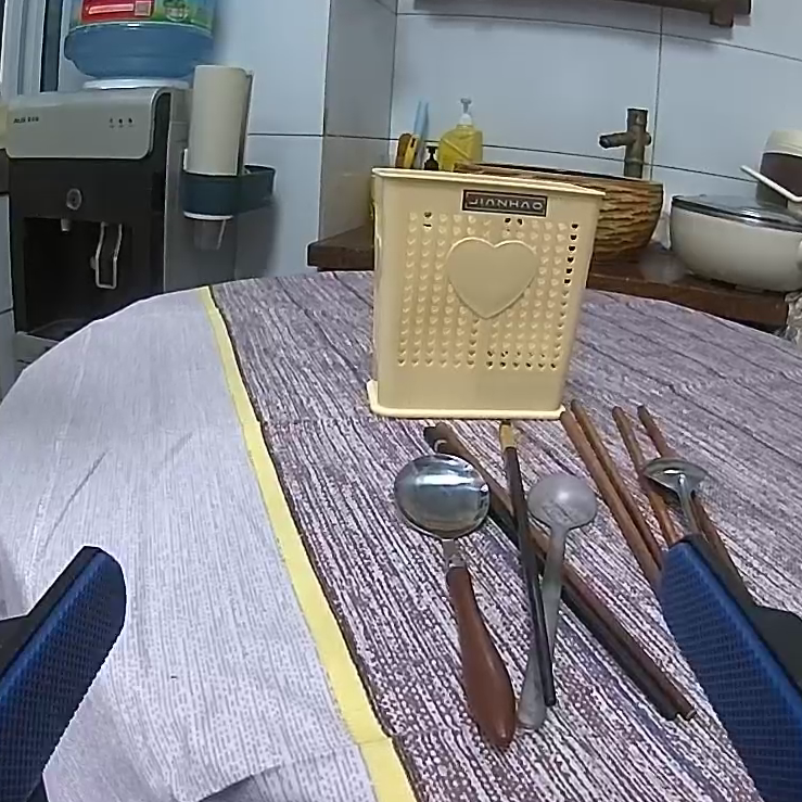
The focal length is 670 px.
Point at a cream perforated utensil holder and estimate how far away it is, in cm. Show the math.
Position in the image: (480, 295)
Opposite edges: (481, 417), (488, 175)
Apparent size = √((488 - 481)² + (417 - 175)²) = 242 px
True size ≈ 15.6 cm
Depth = focal length · true size / apparent size = 670 · 15.6 / 242 = 43.2 cm
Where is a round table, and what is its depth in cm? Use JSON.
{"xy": [129, 496], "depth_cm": 30.8}
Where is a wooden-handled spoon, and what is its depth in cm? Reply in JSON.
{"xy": [453, 550], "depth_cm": 28.5}
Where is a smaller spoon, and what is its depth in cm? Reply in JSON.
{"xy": [677, 484], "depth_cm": 32.9}
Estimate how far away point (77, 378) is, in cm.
44.6
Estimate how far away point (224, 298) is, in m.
0.676
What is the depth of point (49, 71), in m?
1.037
